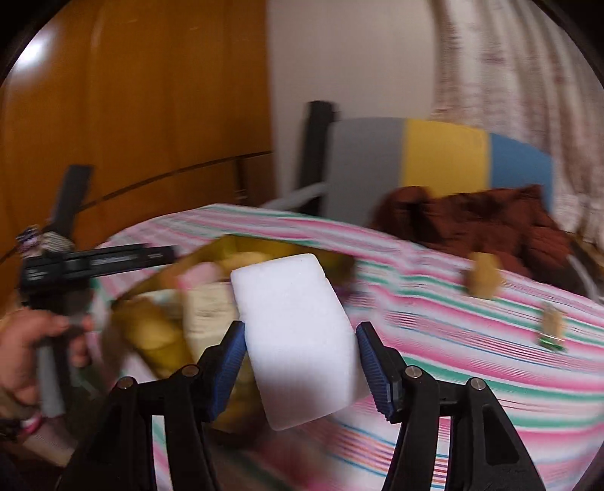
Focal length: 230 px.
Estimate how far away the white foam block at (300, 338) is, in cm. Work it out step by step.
Physical span ≈ 5.4 cm
Edge pixels: (248, 352), (351, 325)
Span in the image = sqrt((351 - 248)^2 + (352 - 325)^2) = 106 px
Depth = focal length * physical span / span in the image = 230 * 5.4 / 106 = 11.7 cm
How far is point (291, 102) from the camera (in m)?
1.236
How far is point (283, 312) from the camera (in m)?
0.122
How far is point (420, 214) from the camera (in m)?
0.547
